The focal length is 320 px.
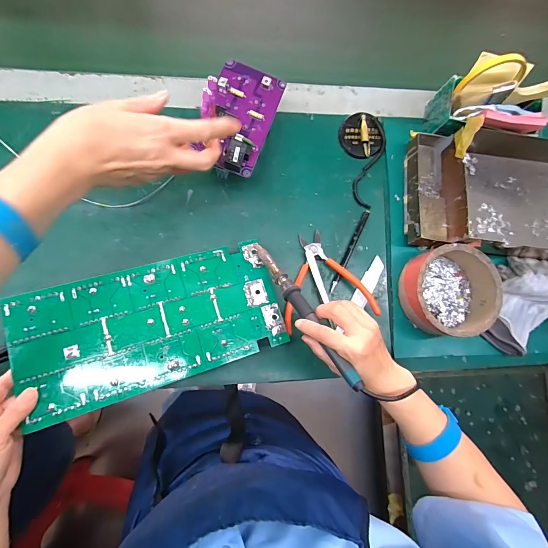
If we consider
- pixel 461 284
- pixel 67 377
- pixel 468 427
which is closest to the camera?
pixel 67 377

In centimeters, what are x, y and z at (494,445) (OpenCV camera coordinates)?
(72.6, 56.5, 103.9)

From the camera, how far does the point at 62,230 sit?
0.421m

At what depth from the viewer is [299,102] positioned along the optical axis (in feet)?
1.596

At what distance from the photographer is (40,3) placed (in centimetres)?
46.0

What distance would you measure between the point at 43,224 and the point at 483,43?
69.9 cm

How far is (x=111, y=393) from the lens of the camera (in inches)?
13.11

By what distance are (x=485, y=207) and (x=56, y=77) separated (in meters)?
0.661

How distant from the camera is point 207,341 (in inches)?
14.62

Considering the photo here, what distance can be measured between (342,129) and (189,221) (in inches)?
10.59

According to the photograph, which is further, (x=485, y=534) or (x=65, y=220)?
(x=65, y=220)

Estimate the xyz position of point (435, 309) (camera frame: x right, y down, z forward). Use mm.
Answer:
(235, 51, 459)

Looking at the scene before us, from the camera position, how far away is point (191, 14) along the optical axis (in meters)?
0.488

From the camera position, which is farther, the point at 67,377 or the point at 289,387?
the point at 289,387

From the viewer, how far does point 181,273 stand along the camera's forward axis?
1.265 ft

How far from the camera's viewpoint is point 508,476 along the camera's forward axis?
103.4 cm

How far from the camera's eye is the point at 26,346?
12.83 inches

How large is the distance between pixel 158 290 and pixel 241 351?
123 mm

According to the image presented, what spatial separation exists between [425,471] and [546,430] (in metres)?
1.118

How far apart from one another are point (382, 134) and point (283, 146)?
5.98 inches

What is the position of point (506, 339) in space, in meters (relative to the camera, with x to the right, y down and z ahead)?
(0.333, 0.094, 0.451)

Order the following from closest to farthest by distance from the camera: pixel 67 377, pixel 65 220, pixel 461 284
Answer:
pixel 67 377, pixel 65 220, pixel 461 284

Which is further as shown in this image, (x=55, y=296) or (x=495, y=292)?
(x=495, y=292)
